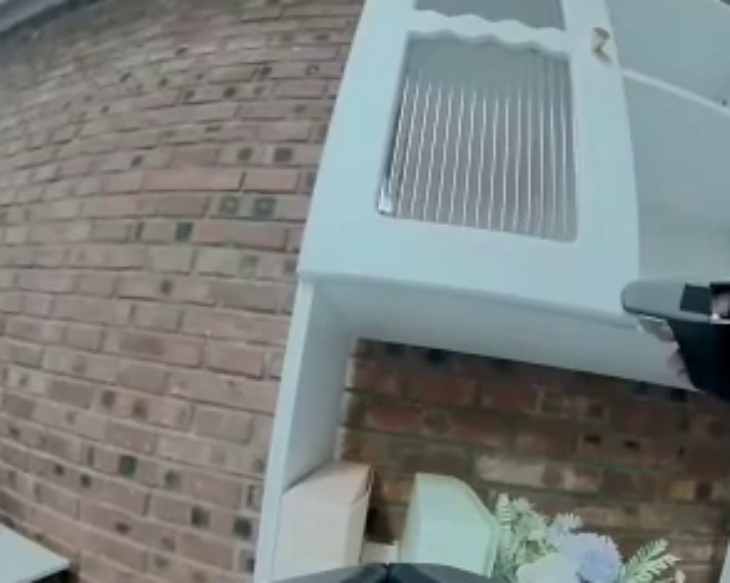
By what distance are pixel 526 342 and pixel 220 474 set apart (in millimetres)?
542

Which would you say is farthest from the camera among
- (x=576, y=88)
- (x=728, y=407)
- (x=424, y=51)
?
(x=728, y=407)

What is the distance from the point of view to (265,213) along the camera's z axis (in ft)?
2.375

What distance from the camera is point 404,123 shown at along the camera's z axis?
0.372 m

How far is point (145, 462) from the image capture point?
60.2cm

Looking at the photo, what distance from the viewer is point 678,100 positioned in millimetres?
382

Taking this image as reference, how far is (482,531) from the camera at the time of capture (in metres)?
0.239

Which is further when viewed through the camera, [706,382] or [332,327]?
[332,327]

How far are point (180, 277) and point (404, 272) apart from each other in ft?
1.805

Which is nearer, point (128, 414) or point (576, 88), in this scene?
point (576, 88)

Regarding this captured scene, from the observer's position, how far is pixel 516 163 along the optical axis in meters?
0.346

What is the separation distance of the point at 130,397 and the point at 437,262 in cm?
64.5

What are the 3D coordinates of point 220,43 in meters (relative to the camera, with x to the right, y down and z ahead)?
(-0.369, -0.654, 0.906)

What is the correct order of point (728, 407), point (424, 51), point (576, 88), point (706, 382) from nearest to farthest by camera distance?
point (706, 382) < point (576, 88) < point (424, 51) < point (728, 407)

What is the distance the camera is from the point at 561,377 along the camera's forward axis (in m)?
0.571

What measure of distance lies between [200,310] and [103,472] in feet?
1.253

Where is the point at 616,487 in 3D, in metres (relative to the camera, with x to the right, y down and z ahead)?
(0.432, 0.315, 0.502)

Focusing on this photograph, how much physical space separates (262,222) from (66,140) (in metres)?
0.705

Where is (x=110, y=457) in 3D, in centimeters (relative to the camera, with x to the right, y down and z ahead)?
(-50.5, 29.9, 61.2)

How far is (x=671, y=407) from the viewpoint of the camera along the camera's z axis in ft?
1.745

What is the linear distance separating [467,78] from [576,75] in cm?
12.0

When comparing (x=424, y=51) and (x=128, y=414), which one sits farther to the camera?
(x=128, y=414)

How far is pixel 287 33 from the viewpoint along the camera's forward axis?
88.5 centimetres
